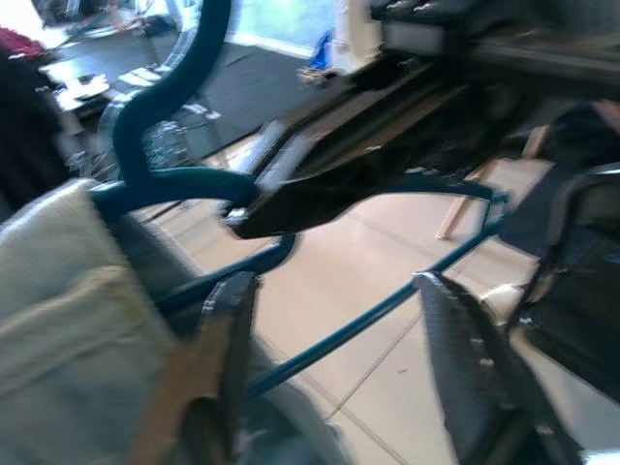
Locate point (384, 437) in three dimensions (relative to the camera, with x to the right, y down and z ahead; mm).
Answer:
(154, 447, 850)

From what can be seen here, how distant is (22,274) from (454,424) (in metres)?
0.100

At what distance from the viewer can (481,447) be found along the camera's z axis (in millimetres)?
70

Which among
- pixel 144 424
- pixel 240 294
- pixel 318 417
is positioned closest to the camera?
pixel 144 424

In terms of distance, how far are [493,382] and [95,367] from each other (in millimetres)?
89

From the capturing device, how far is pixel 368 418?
870 millimetres

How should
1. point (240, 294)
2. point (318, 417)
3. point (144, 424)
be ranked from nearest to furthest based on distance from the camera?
point (144, 424)
point (240, 294)
point (318, 417)

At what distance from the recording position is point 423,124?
0.109 metres

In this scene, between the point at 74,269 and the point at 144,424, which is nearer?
the point at 144,424

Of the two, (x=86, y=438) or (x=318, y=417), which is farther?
(x=318, y=417)

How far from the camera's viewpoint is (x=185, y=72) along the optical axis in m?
0.088

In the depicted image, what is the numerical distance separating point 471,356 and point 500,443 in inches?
0.59

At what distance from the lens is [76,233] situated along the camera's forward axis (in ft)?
0.307

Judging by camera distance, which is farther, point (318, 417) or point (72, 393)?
point (318, 417)

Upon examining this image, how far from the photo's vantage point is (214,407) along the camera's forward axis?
6.6 cm

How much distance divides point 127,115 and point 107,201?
2.3cm

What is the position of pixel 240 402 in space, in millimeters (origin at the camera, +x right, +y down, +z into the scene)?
(-14, 34, 78)

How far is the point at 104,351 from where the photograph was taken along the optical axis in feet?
0.314

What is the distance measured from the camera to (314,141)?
0.100 metres

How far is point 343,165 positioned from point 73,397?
8.8 cm

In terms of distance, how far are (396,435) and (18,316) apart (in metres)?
0.905

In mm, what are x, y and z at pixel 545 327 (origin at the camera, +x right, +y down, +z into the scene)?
(474, 197, 798)

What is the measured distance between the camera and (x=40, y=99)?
2.934ft
